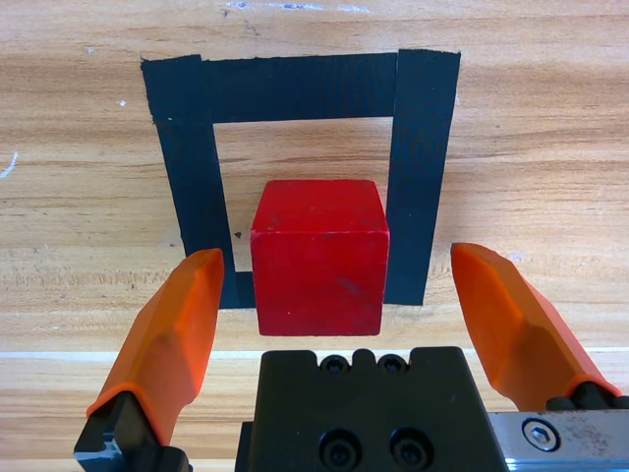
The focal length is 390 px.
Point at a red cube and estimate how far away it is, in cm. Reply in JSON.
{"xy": [319, 258], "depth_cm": 10.8}
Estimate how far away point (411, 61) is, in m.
0.123
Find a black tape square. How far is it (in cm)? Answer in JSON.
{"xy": [296, 88], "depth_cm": 12.7}
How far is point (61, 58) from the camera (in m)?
0.124
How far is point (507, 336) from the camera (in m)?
0.102
